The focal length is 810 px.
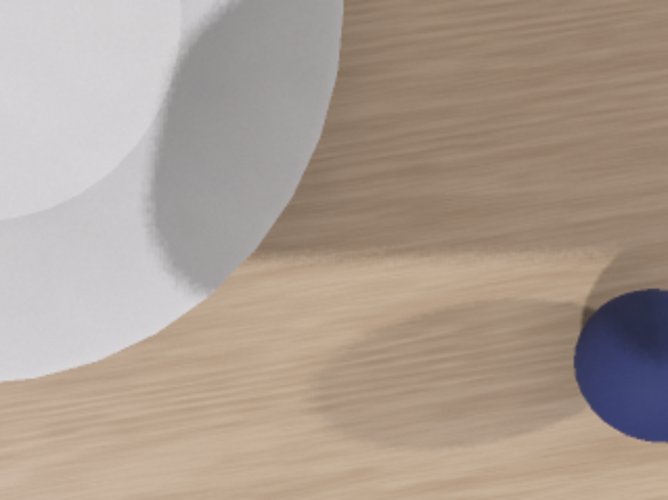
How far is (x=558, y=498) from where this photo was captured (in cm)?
24.1

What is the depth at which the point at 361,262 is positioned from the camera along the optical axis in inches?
8.97

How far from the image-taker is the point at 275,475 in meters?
0.230

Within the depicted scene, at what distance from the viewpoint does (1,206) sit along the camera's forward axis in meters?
0.210

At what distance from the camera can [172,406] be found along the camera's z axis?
0.224 meters

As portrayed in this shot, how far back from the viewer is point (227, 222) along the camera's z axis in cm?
20.9

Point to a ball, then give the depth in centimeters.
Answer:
(658, 365), 20.1 centimeters
